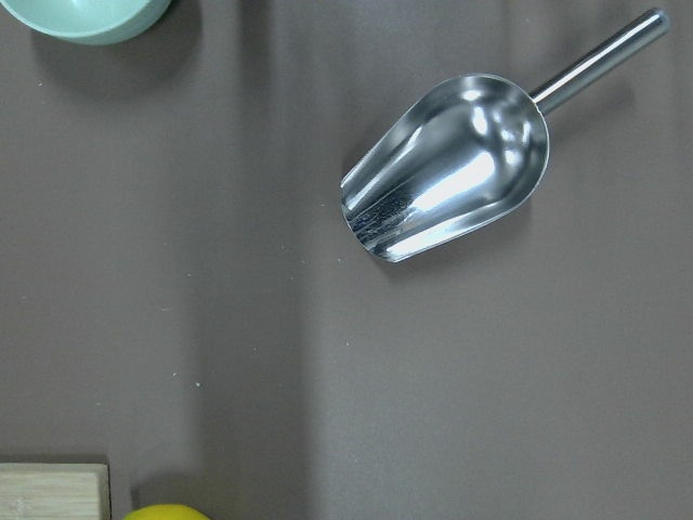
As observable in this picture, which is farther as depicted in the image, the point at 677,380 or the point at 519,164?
the point at 677,380

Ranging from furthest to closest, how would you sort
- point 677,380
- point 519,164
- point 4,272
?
point 4,272
point 677,380
point 519,164

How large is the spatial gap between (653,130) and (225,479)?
414mm

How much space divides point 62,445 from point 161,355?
0.106 meters

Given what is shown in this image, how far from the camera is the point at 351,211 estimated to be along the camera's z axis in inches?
14.46

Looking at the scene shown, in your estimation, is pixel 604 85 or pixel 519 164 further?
pixel 604 85

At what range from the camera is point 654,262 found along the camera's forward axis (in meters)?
0.368

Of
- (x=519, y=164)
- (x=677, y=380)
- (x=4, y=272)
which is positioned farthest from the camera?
(x=4, y=272)

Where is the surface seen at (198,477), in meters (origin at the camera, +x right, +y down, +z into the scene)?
(-0.114, 0.168, 0.383)

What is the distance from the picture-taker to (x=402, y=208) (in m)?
0.356

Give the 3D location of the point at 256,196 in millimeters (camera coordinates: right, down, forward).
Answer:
(-70, -47, 382)

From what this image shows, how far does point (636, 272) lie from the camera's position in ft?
1.209

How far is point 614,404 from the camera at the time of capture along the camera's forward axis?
1.211 feet

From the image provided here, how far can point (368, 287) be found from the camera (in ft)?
1.241

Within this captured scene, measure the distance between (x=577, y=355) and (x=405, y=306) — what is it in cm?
13.2

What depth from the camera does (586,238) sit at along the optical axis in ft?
1.215

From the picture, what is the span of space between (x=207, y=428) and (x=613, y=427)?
11.97 inches

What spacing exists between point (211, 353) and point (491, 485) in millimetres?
232

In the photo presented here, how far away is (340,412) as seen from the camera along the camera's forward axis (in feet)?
1.242

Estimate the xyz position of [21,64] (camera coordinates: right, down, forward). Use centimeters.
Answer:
(-25.7, -15.2, 39.1)

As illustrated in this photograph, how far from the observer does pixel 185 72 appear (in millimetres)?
385

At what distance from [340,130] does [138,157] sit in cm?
15.8

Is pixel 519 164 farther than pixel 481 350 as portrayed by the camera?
No
